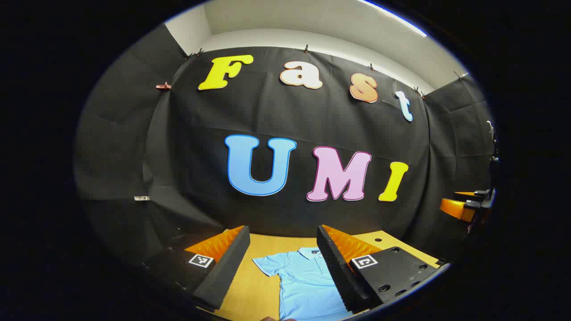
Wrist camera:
Input: Camera-to-pixel (x=369, y=193) range? A rough figure will do. Spell it out.
Output: Seventy-one centimetres.
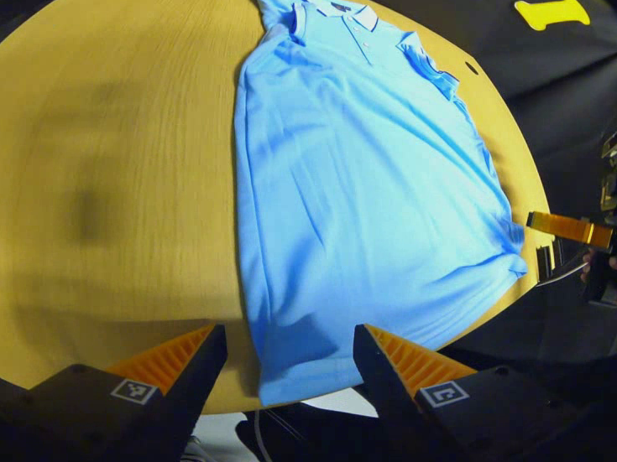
Input: Camera-to-pixel (x=370, y=279) range? A rough figure will do. Spell it out.
Output: Twenty centimetres.
